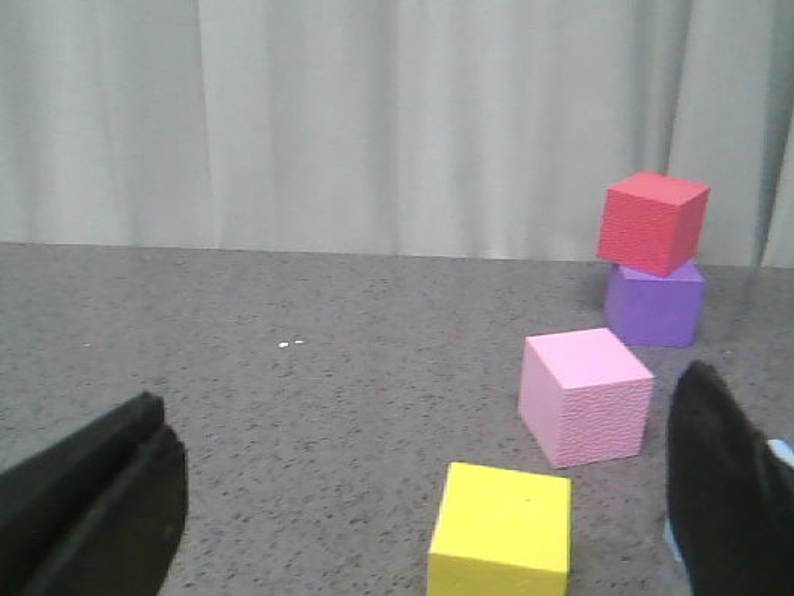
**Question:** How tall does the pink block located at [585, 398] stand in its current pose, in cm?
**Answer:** 6

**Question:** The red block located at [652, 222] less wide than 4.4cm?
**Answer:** no

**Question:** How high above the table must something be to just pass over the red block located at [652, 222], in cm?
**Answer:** 12

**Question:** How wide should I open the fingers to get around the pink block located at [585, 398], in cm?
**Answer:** 9

